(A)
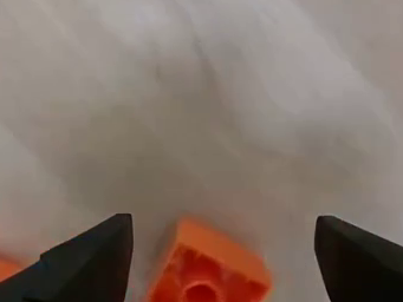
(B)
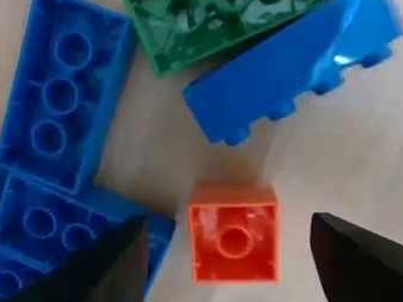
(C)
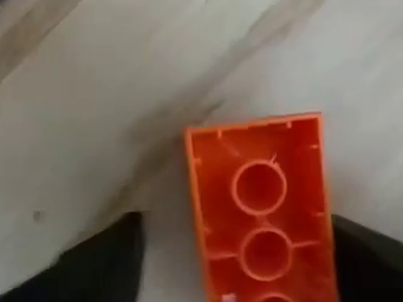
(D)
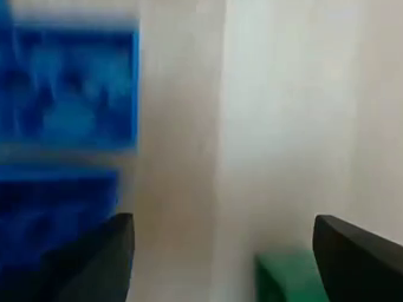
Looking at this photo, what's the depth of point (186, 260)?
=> 0.125 metres.
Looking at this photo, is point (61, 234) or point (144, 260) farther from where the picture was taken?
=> Point (144, 260).
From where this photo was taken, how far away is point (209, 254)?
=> 0.126 metres.
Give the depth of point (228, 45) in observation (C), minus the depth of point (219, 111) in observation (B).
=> -0.023 metres.
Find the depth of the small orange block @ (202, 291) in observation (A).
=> 0.121 metres.
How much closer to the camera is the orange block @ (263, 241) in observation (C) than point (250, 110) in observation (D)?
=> 0.047 metres.
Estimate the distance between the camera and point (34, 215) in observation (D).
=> 0.090 metres.
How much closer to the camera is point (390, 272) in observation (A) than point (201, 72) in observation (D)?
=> 0.049 metres.
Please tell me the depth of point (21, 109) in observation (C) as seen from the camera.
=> 0.092 metres.
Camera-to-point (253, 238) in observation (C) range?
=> 0.080 metres.
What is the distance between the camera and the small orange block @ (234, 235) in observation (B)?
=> 0.140 metres.
